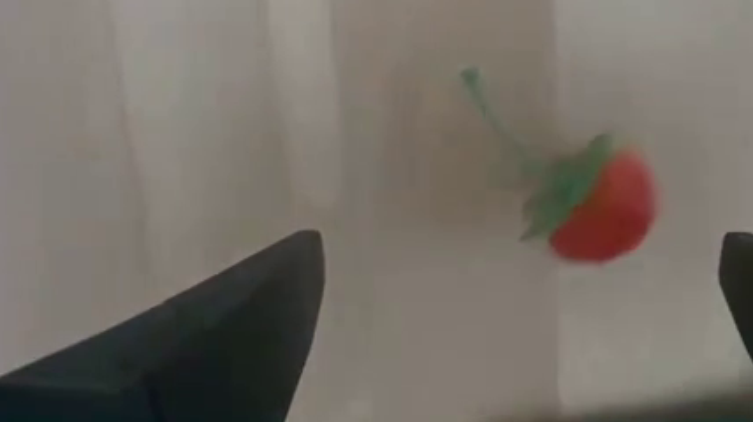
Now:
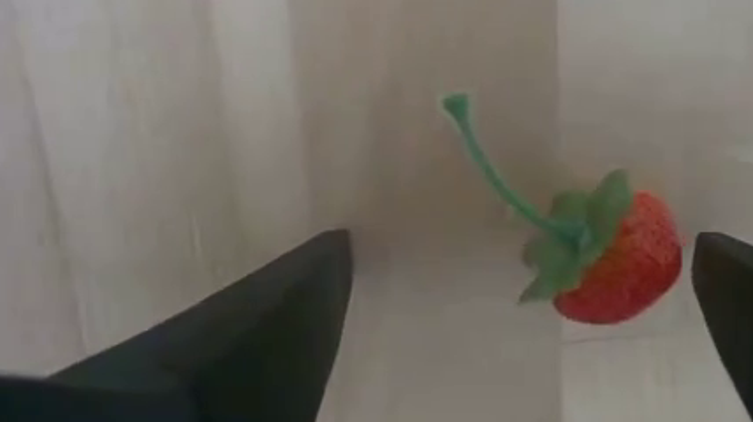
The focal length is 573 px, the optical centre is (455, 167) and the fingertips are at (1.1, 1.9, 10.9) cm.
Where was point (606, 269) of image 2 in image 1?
[589, 211]
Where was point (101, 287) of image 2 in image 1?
[172, 245]
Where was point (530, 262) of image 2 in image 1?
[529, 209]
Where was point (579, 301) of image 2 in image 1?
[569, 239]
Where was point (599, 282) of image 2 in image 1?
[589, 221]
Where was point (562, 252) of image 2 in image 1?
[555, 198]
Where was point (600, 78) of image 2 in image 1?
[591, 58]
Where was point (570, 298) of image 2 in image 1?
[562, 235]
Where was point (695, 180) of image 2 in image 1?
[674, 146]
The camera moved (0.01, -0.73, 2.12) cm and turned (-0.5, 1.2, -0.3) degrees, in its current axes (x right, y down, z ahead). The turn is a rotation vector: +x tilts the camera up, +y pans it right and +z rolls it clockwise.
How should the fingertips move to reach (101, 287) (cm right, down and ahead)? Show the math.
Same point in image 1: (172, 245)
Lens distortion: small
Corrected for the turn = (172, 245) rotated by (0.5, -1.2, 0.3) degrees = (157, 239)
Shift in x = 157 - 101 = 56 px
Pixels from centre = 157 - 455 = -298 px
Depth = (focal length * move right - pixels from centre * move ahead) / shift = (573 * 0.01 - (-298) * 2.12) / 56 = (5.73 - (-631.76)) / 56 = 637.49 / 56 = 11.4 cm
Right of the camera = (x - centre x) * depth / focal length = (101 - 455) * 11.4 / 573 = -7.0 cm
Down from the camera = (y - centre y) * depth / focal length = (287 - 167) * 11.4 / 573 = 2.4 cm
Offset = (right, down, depth) - fingertips = (-7.0, 2.4, 11.4) - (1.1, 1.9, 10.9) = (-8.1, 0.5, 0.5) cm
Between the fingers? no
